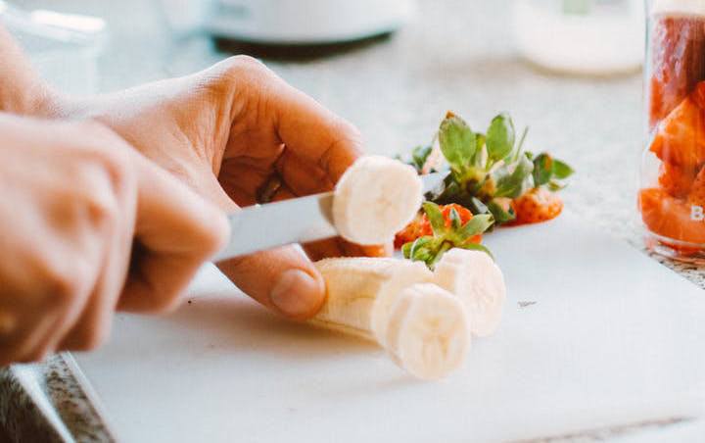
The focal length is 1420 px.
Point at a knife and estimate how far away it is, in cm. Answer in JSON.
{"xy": [289, 221], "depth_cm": 48.9}
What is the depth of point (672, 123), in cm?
55.3
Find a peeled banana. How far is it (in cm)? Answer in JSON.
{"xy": [397, 313], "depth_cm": 49.1}
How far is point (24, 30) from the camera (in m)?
0.770
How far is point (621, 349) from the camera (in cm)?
51.2
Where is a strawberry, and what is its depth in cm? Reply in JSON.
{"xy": [447, 232], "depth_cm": 55.0}
